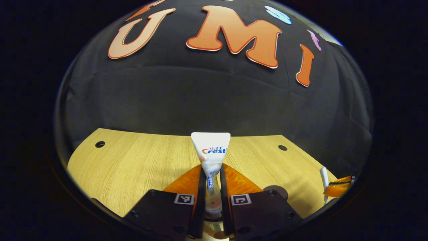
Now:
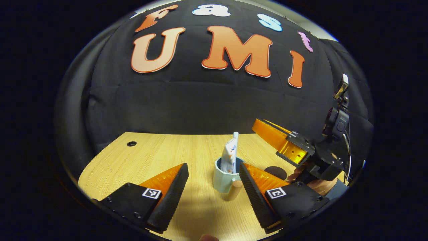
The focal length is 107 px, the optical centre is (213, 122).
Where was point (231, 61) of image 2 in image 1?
[228, 42]
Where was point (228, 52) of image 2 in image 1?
[225, 32]
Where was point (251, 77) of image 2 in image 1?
[254, 65]
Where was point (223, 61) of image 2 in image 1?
[216, 41]
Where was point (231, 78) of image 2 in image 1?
[226, 64]
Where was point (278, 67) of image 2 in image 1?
[286, 59]
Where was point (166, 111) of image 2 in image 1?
[138, 105]
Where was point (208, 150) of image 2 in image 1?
[186, 159]
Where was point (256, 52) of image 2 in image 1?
[262, 37]
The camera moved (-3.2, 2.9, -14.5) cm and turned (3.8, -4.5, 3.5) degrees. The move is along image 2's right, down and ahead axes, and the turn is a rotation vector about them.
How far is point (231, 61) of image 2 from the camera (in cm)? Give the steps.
Match in image 1: (228, 42)
Lens distortion: too large to triangulate
Depth: about 44.4 cm
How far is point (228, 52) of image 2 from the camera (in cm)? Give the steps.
Match in image 1: (225, 32)
Lens distortion: too large to triangulate
Depth: about 42.1 cm
